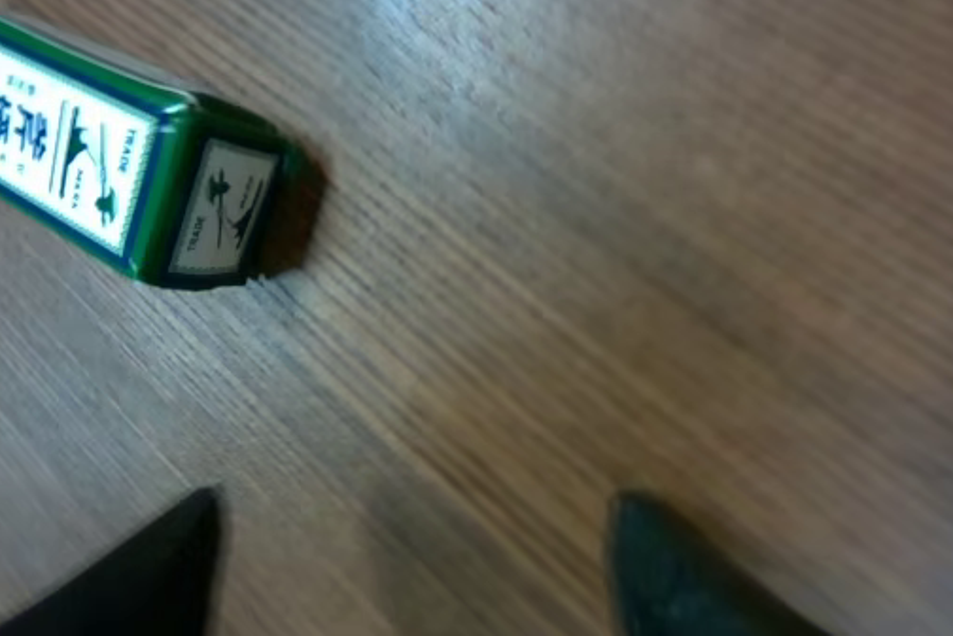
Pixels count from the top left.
[request] What is the separation between the fingertips and the green pack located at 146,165?
(1) 0.048 metres
(2) 0.033 metres
(3) 0.070 metres
[reply] 3
[request] What's the left-right, up-down, front-back correction to get the jaws on the white printed label located at 53,141?
(1) left by 0.062 metres; down by 0.052 metres; forward by 0.034 metres
(2) left by 0.062 metres; up by 0.052 metres; forward by 0.034 metres
(3) right by 0.062 metres; down by 0.052 metres; forward by 0.034 metres
(4) right by 0.062 metres; up by 0.052 metres; forward by 0.034 metres
[reply] 2
